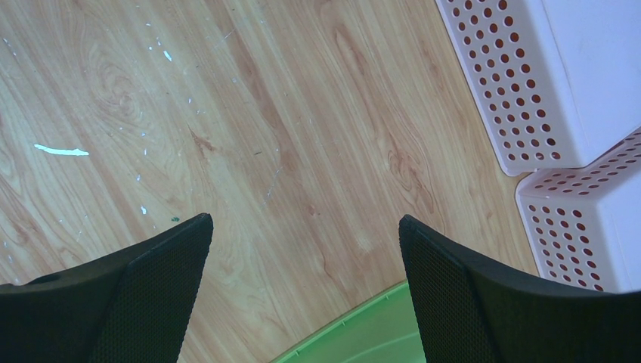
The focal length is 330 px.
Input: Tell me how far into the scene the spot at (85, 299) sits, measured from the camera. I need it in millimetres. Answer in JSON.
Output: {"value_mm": 69}
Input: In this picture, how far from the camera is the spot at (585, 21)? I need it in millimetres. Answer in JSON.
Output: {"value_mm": 278}
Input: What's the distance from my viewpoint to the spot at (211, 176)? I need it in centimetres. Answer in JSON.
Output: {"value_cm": 27.4}
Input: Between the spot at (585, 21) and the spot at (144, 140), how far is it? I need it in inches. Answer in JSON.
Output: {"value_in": 15.1}
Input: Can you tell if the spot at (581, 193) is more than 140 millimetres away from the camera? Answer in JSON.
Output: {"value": true}
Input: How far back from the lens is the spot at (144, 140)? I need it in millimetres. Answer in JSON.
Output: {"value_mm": 257}
